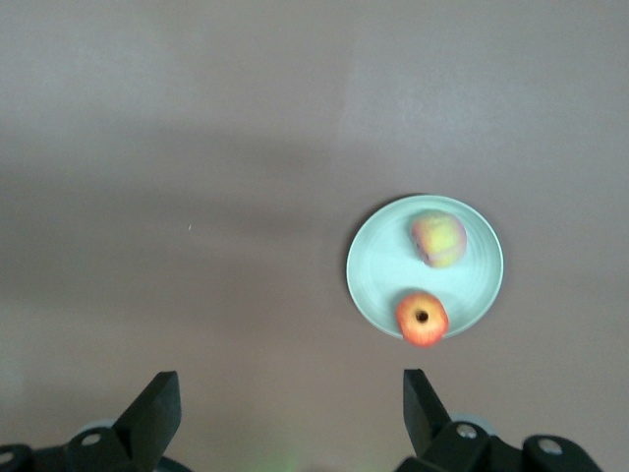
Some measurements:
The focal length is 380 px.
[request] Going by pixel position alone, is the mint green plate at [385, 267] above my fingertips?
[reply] Yes
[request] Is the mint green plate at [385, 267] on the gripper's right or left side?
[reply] Right
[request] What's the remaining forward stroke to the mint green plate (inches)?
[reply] About 16.3 in
